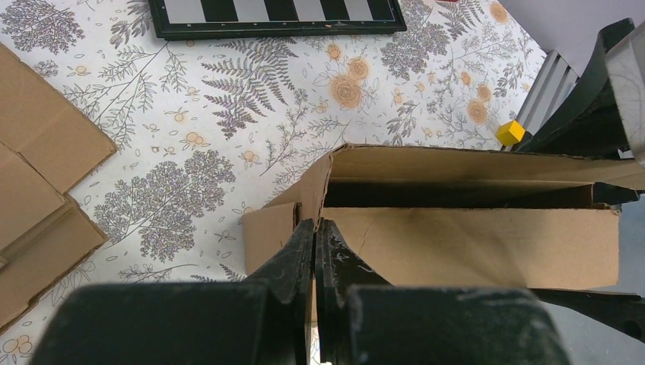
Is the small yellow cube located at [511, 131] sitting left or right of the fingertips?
Right.

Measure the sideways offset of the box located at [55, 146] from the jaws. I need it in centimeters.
22.9 cm to the left.

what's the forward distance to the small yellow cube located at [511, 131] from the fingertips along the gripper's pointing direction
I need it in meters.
0.288 m.

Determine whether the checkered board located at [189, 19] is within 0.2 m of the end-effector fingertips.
No.

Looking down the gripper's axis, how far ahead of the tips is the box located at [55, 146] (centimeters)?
12.3 cm.

